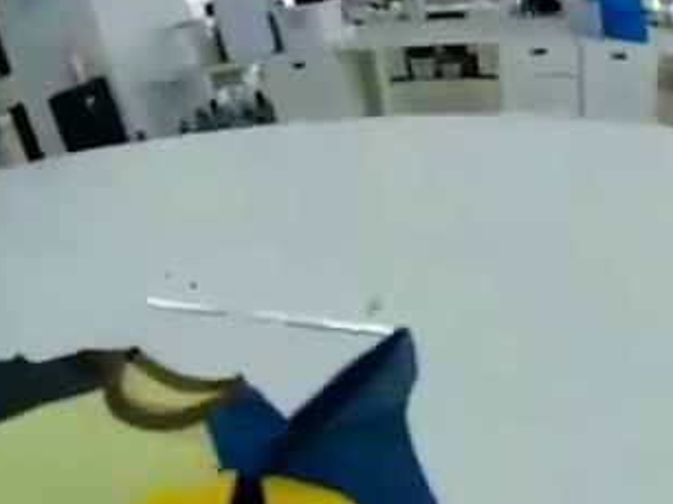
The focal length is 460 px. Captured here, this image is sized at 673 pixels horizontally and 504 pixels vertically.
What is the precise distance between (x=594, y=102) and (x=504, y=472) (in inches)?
85.53

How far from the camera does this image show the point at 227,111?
283.2 centimetres

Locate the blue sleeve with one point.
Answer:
(361, 443)

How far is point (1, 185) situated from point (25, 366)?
3.524ft

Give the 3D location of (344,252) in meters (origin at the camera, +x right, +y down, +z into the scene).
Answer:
(0.009, 0.000, 0.512)

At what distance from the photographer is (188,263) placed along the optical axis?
541 mm

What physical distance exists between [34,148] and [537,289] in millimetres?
3668

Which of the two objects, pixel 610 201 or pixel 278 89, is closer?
pixel 610 201

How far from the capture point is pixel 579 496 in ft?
0.76

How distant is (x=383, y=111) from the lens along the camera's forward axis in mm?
2979

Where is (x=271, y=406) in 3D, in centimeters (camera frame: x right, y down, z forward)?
(-4.6, 11.6, 33.1)

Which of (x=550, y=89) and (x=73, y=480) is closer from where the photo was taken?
(x=73, y=480)

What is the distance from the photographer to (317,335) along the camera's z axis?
40.2cm

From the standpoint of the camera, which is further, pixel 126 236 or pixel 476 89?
pixel 476 89

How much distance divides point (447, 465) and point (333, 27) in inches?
93.98

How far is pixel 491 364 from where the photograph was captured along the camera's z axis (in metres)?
0.34

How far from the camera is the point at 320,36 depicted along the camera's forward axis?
86.11 inches

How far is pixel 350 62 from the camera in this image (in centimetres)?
239.2
